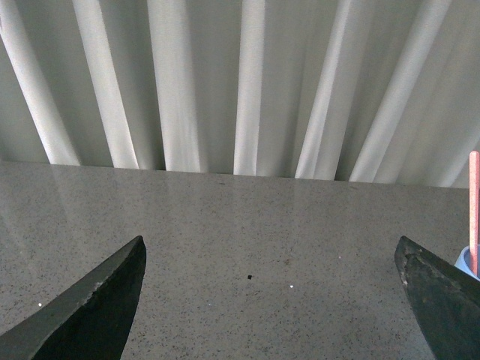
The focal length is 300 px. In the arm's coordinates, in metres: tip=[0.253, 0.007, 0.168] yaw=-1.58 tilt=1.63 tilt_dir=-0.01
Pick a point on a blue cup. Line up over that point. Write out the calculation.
Blue cup: at (462, 262)
Spot straight below the gripper: below the picture
Offset right in the picture ≈ 0.240 m
Offset up in the picture ≈ 0.170 m
Picture right, in the arm's axes = (cos(yaw), sin(yaw)) = (cos(-1.58), sin(-1.58)) = (-0.009, -1.000)
Picture up, in the arm's axes = (-sin(yaw), cos(yaw)) = (1.000, -0.009)
Move = offset right · picture right + offset up · picture up = 0.240 · (-0.009, -1.000) + 0.170 · (1.000, -0.009) = (0.168, -0.242) m
Goal = tip + move = (0.253, 0.007) + (0.168, -0.242) = (0.421, -0.235) m
Distance to move = √(0.168² + (-0.242)²) = 0.295 m
Lined up already (within 0.02 m)? 0.295 ≥ 0.02, so no
